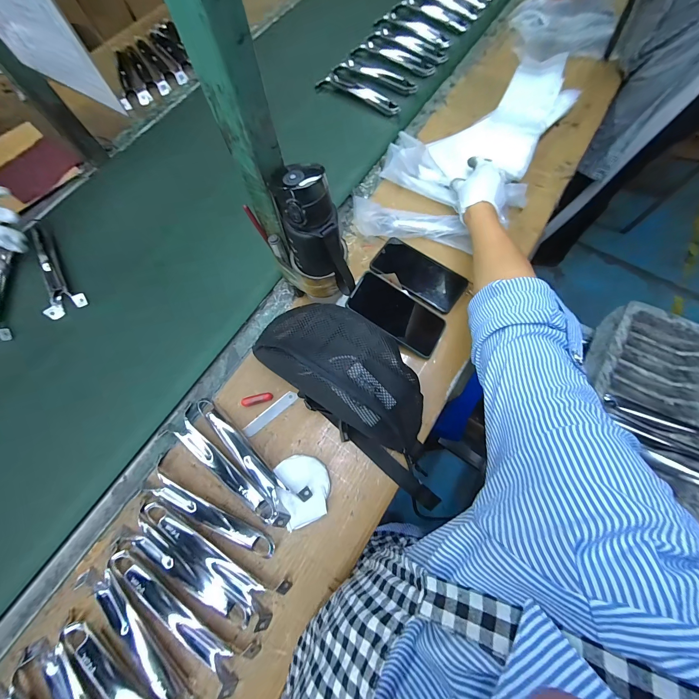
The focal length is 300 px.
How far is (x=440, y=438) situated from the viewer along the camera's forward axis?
27.16 inches

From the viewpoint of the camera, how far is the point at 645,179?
131.1cm

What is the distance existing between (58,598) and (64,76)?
0.733 meters

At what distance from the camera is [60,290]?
0.522 m

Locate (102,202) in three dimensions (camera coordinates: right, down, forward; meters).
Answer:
(-0.528, -0.314, 0.635)

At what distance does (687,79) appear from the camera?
58.6cm

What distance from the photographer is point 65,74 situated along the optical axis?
1.441 ft

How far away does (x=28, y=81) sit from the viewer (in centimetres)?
49.0

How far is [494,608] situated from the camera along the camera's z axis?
0.171m

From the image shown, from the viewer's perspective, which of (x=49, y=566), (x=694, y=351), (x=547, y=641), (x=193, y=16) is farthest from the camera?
(x=694, y=351)

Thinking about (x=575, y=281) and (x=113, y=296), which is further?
(x=575, y=281)

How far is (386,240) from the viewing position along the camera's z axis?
0.564 meters

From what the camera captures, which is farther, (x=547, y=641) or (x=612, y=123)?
(x=612, y=123)

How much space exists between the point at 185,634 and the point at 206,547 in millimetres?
93

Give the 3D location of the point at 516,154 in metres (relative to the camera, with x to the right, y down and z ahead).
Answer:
(0.314, -0.367, 0.560)

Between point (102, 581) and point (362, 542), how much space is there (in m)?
0.342

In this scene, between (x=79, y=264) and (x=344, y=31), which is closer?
(x=79, y=264)

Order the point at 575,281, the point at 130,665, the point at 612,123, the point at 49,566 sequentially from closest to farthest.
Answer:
the point at 130,665 < the point at 49,566 < the point at 612,123 < the point at 575,281

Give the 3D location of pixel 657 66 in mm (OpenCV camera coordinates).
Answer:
(632, -579, 608)

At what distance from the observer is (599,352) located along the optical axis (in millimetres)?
577

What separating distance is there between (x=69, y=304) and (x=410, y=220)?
0.638m

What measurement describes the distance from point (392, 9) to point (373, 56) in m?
0.206

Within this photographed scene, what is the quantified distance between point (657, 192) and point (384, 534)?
72.56 inches
